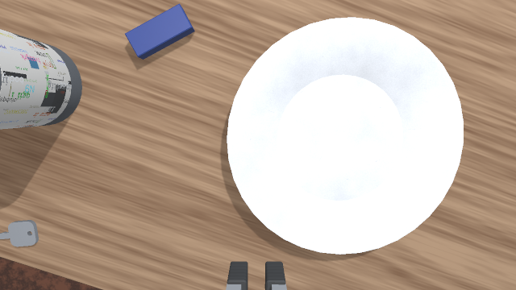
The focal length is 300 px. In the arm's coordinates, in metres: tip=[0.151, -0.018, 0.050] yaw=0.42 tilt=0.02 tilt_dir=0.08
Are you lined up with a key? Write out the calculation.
Key: pixel (22, 233)
Going straight down, the gripper lands at: (254, 203)
Offset right in the image ≈ -0.193 m
Offset up in the image ≈ -0.029 m
Image right, in the arm's axes = (cos(yaw), sin(yaw)) = (cos(0.42), sin(0.42)) = (0.913, 0.408)
Image up, in the arm's axes = (-sin(yaw), cos(yaw)) = (-0.408, 0.913)
Move = offset right × image right + offset up × image up = -0.193 × (0.913, 0.408) + (-0.029) × (-0.408, 0.913) = (-0.164, -0.105) m
Target = tip + move = (0.151, -0.018) + (-0.164, -0.105) = (-0.013, -0.123) m
Length of the move = √((-0.164)² + (-0.105)²) = 0.195 m
Lined up (within 0.02 m)? 0.195 ≥ 0.02, so no
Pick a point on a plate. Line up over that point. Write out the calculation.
Plate: pixel (345, 135)
Going straight down, the gripper lands at: (254, 203)
Offset right in the image ≈ 0.074 m
Offset up in the image ≈ 0.053 m
Image right, in the arm's axes = (cos(yaw), sin(yaw)) = (cos(0.42), sin(0.42)) = (0.913, 0.408)
Image up, in the arm's axes = (-sin(yaw), cos(yaw)) = (-0.408, 0.913)
Move = offset right × image right + offset up × image up = 0.074 × (0.913, 0.408) + 0.053 × (-0.408, 0.913) = (0.046, 0.079) m
Target = tip + move = (0.151, -0.018) + (0.046, 0.079) = (0.197, 0.061) m
Length of the move = √(0.046² + 0.079²) = 0.091 m
Lined up to begin with (within 0.02 m)? 0.091 ≥ 0.02, so no
